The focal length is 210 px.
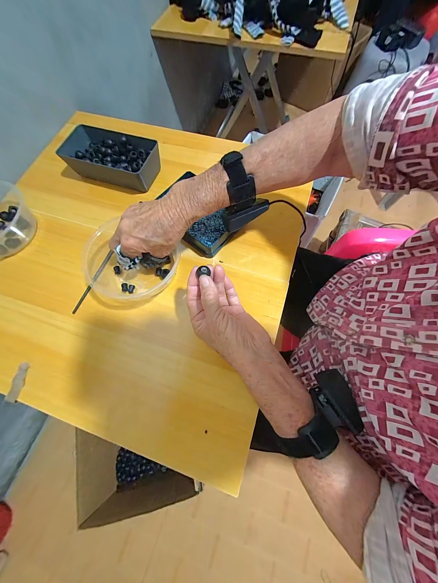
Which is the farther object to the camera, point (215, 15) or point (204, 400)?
point (215, 15)

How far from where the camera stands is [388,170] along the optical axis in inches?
8.10

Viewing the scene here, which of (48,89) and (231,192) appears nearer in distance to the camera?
(231,192)

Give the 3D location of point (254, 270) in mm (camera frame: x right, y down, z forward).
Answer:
(60, -37, 357)

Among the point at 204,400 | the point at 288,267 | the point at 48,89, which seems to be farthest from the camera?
the point at 48,89

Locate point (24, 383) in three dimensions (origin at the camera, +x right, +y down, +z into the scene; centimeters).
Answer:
(-28.5, 13.6, 30.6)

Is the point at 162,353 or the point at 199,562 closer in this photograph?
the point at 162,353

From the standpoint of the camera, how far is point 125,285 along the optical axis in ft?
1.132

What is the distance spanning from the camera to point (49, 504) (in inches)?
27.78

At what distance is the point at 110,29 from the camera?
0.577 metres

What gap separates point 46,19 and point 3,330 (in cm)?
64.8

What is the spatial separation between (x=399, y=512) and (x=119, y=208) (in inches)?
21.66

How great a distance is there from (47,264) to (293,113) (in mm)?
1519

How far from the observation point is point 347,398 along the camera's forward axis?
233 millimetres

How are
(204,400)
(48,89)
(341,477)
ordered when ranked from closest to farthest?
(341,477)
(204,400)
(48,89)

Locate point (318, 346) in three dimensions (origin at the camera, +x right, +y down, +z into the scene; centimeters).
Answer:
(15.8, 8.8, 33.1)

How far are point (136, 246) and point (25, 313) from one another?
0.798 ft

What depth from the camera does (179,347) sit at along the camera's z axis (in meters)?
0.315

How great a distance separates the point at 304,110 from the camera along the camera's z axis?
4.160 feet

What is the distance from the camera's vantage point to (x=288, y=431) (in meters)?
0.219

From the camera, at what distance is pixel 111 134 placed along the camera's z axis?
0.414 metres

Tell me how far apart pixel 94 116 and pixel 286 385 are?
70.5 centimetres

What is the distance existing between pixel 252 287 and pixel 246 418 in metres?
0.190
